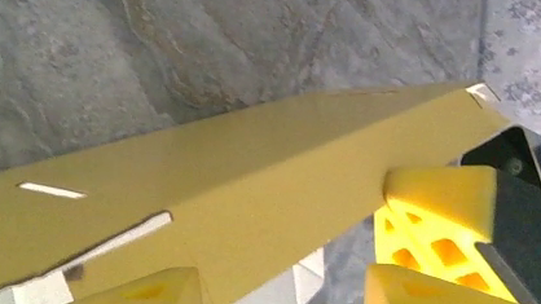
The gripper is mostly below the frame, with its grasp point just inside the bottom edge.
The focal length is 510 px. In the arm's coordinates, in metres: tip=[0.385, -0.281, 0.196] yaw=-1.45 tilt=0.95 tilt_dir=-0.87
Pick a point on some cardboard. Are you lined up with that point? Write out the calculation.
Cardboard: pixel (258, 184)
Going straight down, the gripper lands at: (131, 245)
Error right in the picture ≈ 0.041 m
Error up in the picture ≈ 0.011 m
Picture right, in the arm's axes = (cos(yaw), sin(yaw)) = (cos(-1.45), sin(-1.45)) = (0.121, -0.993)
Picture up, in the arm's axes = (-sin(yaw), cos(yaw)) = (0.993, 0.121)
Move = error right · picture right + error up · picture up = 0.041 · (0.121, -0.993) + 0.011 · (0.993, 0.121) = (0.016, -0.039) m
Target = tip + move = (0.385, -0.281) + (0.016, -0.039) = (0.401, -0.320) m
Distance to move = √(0.016² + (-0.039)²) = 0.042 m
Lined up (within 0.02 m)? 0.042 ≥ 0.02, so no
